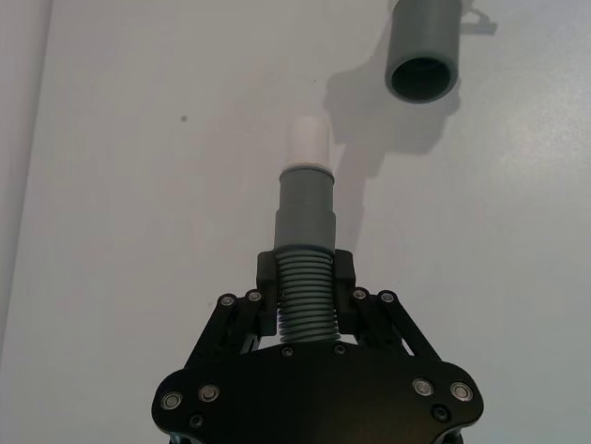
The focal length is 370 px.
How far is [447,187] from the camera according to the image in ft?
0.905

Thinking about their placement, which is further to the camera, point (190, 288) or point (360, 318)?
point (190, 288)

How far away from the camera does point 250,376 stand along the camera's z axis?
0.325 ft

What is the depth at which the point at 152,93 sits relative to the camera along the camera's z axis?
1.133ft

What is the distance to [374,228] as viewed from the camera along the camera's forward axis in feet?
0.899

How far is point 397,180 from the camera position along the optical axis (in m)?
0.282

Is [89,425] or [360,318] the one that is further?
[89,425]

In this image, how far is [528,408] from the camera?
22.8 centimetres

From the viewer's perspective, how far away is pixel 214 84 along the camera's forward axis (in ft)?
1.103

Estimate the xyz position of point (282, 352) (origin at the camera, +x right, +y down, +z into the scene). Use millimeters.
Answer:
(-4, 38, 108)

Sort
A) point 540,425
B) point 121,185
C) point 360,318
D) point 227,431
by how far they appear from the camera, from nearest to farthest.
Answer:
point 227,431, point 360,318, point 540,425, point 121,185

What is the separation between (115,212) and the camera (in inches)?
12.25

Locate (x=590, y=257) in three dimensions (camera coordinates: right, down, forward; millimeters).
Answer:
(202, 24, 251)

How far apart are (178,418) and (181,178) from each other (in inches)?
9.68

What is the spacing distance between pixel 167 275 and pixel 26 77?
277mm

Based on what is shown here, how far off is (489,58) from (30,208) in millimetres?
411

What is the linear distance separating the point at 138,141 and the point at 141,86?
60mm

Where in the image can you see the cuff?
(422, 53)
